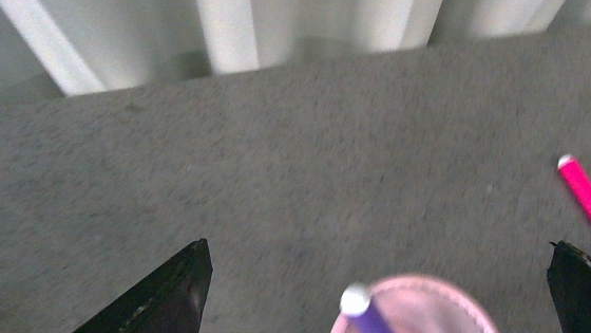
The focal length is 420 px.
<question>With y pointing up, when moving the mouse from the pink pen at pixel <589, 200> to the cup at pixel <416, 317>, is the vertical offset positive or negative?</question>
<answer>negative</answer>
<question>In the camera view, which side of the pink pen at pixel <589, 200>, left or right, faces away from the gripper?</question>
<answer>right</answer>
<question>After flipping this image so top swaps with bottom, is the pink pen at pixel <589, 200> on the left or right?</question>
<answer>right</answer>
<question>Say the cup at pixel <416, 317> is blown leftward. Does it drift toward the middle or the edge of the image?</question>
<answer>the middle</answer>
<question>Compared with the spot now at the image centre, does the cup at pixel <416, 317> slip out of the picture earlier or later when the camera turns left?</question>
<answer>earlier</answer>
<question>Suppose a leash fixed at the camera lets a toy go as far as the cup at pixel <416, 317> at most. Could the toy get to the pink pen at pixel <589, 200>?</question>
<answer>no</answer>
